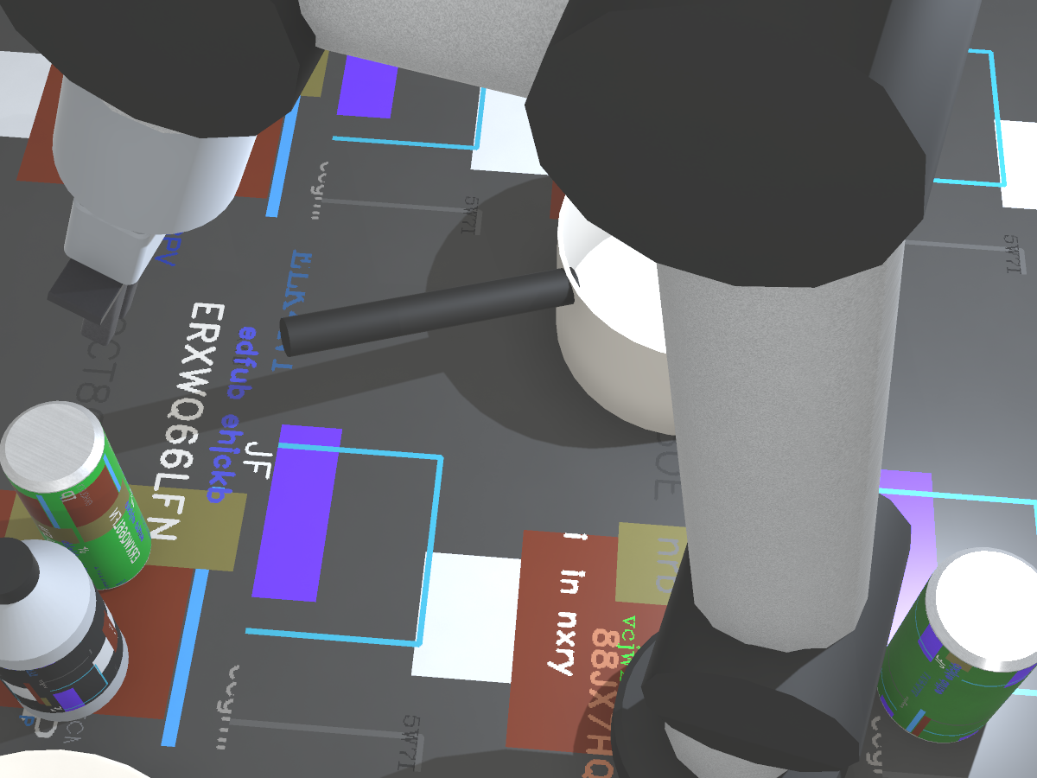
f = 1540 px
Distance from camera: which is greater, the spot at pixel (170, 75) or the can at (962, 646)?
The can at (962, 646)
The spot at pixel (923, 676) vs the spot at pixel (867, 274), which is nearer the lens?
The spot at pixel (867, 274)
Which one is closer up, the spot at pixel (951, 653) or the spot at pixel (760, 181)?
The spot at pixel (760, 181)
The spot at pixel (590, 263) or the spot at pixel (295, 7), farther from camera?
The spot at pixel (590, 263)
